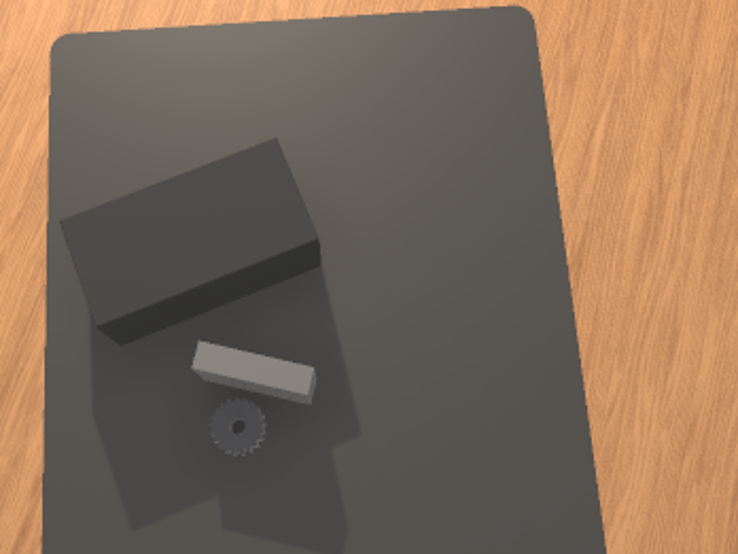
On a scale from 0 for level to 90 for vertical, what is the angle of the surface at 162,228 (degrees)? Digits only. 0
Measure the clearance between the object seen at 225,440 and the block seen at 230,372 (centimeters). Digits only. 0.8
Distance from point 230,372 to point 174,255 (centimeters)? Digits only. 9.4
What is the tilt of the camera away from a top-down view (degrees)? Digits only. 13
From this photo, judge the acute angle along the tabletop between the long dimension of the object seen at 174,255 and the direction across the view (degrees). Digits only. 23
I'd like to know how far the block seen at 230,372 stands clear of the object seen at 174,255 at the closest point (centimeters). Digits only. 3.4
